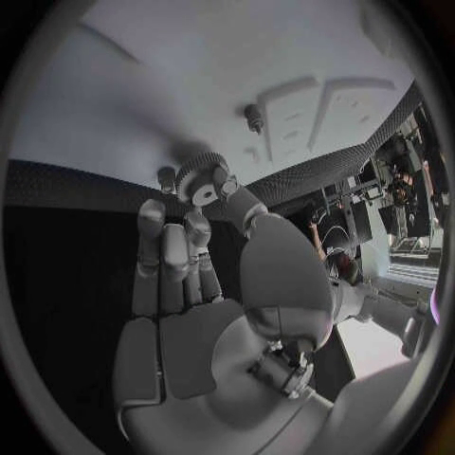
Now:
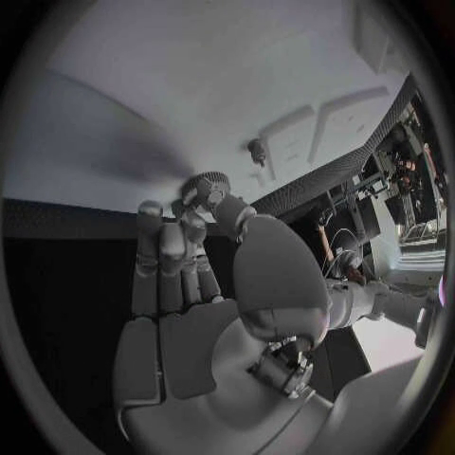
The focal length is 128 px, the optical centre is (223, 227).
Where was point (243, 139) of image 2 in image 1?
[239, 102]
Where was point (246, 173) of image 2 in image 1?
[241, 147]
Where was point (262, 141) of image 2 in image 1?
[260, 106]
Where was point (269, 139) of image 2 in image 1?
[268, 106]
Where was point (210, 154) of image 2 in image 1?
[202, 114]
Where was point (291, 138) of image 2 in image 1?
[292, 111]
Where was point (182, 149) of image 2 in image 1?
[171, 103]
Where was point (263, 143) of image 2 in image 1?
[261, 108]
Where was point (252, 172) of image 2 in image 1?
[247, 146]
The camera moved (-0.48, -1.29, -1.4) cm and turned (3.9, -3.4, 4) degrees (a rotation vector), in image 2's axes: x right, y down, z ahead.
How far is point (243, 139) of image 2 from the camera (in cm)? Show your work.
In image 1: (239, 102)
Lens distortion: too large to triangulate
Estimated depth ≈ 10.0 cm
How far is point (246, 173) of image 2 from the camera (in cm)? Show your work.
In image 1: (241, 147)
Lens distortion: too large to triangulate
Estimated depth ≈ 15.7 cm
